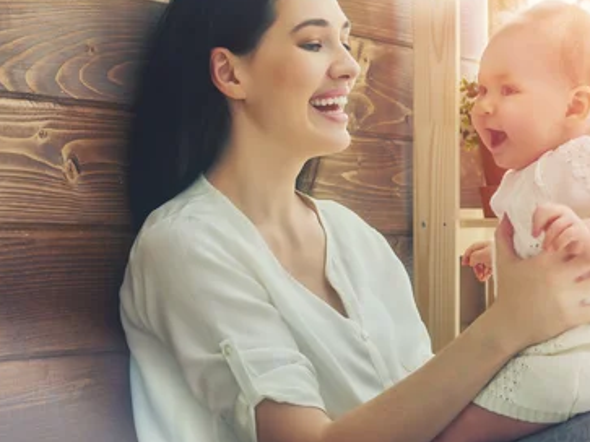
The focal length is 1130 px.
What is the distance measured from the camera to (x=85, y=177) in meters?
1.55

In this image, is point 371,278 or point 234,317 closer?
point 234,317

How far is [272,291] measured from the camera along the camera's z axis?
1.53m

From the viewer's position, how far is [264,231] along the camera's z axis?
5.38ft

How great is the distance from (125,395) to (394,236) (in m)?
0.69

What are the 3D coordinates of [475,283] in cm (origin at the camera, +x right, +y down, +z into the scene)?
(41, 14, 259)

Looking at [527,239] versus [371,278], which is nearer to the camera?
[527,239]

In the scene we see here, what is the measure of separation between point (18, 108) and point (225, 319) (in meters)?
0.38

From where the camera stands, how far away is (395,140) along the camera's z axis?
6.92 feet

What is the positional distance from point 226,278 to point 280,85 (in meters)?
0.30

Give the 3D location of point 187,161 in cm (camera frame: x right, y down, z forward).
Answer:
(-15, -9, 163)

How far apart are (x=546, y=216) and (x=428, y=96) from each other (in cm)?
79

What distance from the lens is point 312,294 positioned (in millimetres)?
1604

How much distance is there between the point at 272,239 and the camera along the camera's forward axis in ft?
5.39

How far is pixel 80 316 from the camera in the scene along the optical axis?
1.54m

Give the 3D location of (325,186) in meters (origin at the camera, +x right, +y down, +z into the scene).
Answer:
(0.05, -0.06, 1.96)

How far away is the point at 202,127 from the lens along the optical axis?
1.64m

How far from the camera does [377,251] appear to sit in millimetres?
1852

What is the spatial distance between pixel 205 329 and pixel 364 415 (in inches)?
9.1

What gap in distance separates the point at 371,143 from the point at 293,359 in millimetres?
688

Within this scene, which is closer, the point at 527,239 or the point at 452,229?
the point at 527,239
